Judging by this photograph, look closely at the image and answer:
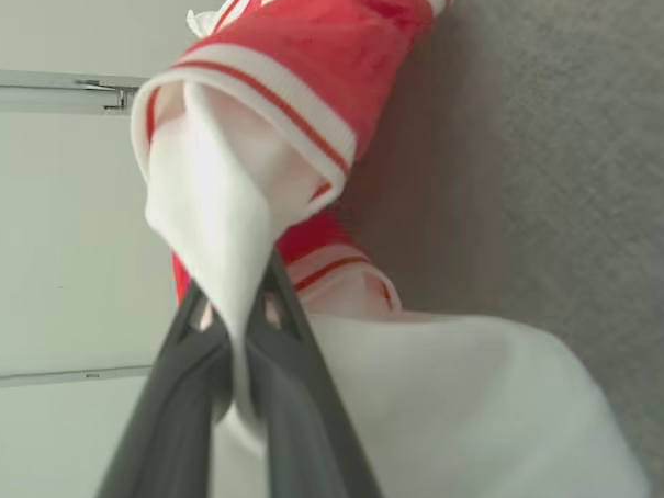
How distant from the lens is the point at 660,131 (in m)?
0.122

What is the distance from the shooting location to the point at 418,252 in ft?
0.627

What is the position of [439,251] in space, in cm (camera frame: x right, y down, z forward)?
(3.3, 0.1, 18.2)

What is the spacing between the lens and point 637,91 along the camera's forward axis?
124 millimetres

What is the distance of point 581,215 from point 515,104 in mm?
33

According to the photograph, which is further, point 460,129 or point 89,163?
point 89,163

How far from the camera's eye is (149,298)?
1.092 meters

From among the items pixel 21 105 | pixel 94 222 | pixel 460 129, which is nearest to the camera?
pixel 460 129

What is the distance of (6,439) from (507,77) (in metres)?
1.218

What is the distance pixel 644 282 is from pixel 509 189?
0.127ft

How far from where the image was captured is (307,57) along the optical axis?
114mm

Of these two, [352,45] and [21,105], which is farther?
[21,105]

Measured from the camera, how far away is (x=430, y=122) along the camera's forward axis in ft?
0.581

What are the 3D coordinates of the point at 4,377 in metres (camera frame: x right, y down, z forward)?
(-0.712, 0.290, 1.086)

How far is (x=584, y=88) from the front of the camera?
133mm

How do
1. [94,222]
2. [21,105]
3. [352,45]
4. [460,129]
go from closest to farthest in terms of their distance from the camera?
[352,45] → [460,129] → [21,105] → [94,222]

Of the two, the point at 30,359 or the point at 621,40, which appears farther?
the point at 30,359

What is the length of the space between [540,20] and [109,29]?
646mm

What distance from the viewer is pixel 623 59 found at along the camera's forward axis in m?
0.125

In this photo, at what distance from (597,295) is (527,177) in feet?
0.108

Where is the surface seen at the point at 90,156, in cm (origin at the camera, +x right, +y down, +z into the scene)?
(-36.6, -14.1, 76.8)

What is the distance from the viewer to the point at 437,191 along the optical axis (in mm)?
180
